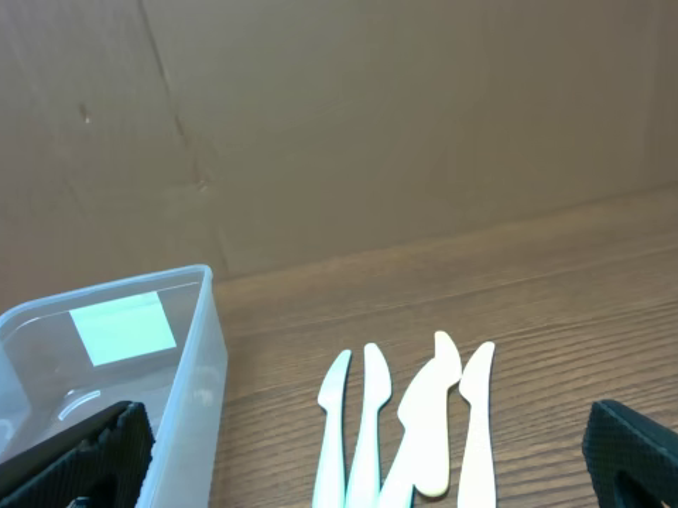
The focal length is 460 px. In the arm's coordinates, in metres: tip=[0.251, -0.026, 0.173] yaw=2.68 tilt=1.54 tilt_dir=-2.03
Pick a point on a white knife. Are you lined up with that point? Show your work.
White knife: pixel (476, 460)
Going straight down, the gripper lands: below the picture
Error right in the picture ≈ 0.043 m
Error up in the picture ≈ 0.140 m
Picture right, in the arm's axes = (cos(yaw), sin(yaw)) = (cos(2.68), sin(2.68)) = (-0.895, 0.445)
Picture up, in the arm's axes = (-sin(yaw), cos(yaw)) = (-0.445, -0.895)
Move = error right * picture right + error up * picture up = 0.043 * (-0.895, 0.445) + 0.140 * (-0.445, -0.895) = (-0.101, -0.106) m
New position = tip + move = (0.251, -0.026) + (-0.101, -0.106) = (0.150, -0.132) m
Length of the move = sqrt((-0.101)^2 + (-0.106)^2) = 0.146 m
Lined up (within 0.02 m)? 0.146 >= 0.02, so no
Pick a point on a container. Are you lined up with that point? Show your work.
Container: pixel (109, 343)
Going straight down, the gripper lands: below the picture
Error right in the picture ≈ -0.274 m
Error up in the picture ≈ 0.284 m
Picture right, in the arm's axes = (cos(yaw), sin(yaw)) = (cos(2.68), sin(2.68)) = (-0.895, 0.445)
Picture up, in the arm's axes = (-sin(yaw), cos(yaw)) = (-0.445, -0.895)
Move = error right * picture right + error up * picture up = -0.274 * (-0.895, 0.445) + 0.284 * (-0.445, -0.895) = (0.119, -0.376) m
New position = tip + move = (0.251, -0.026) + (0.119, -0.376) = (0.370, -0.402) m
Length of the move = sqrt(0.119^2 + (-0.376)^2) = 0.394 m
Lined up (within 0.02 m)? 0.394 >= 0.02, so no
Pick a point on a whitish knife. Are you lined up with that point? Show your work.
Whitish knife: pixel (329, 473)
Going straight down, the gripper lands: below the picture
Error right in the picture ≈ -0.056 m
Error up in the picture ≈ 0.143 m
Picture right, in the arm's axes = (cos(yaw), sin(yaw)) = (cos(2.68), sin(2.68)) = (-0.895, 0.445)
Picture up, in the arm's axes = (-sin(yaw), cos(yaw)) = (-0.445, -0.895)
Move = error right * picture right + error up * picture up = -0.056 * (-0.895, 0.445) + 0.143 * (-0.445, -0.895) = (-0.014, -0.153) m
New position = tip + move = (0.251, -0.026) + (-0.014, -0.153) = (0.237, -0.179) m
Length of the move = sqrt((-0.014)^2 + (-0.153)^2) = 0.154 m
Lined up (within 0.02 m)? 0.154 >= 0.02, so no
